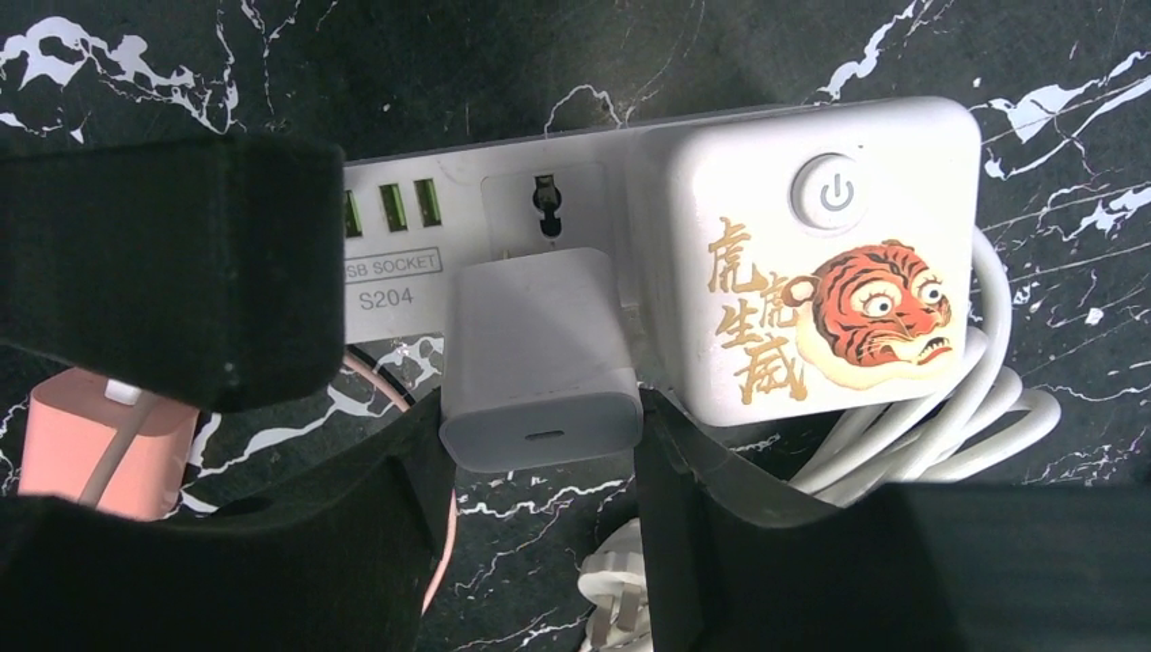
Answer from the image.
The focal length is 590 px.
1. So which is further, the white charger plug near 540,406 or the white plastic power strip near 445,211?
The white plastic power strip
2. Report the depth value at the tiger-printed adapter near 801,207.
About 10.0 cm
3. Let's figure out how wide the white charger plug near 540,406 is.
About 3.9 cm
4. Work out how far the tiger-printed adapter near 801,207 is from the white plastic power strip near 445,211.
About 9.4 cm
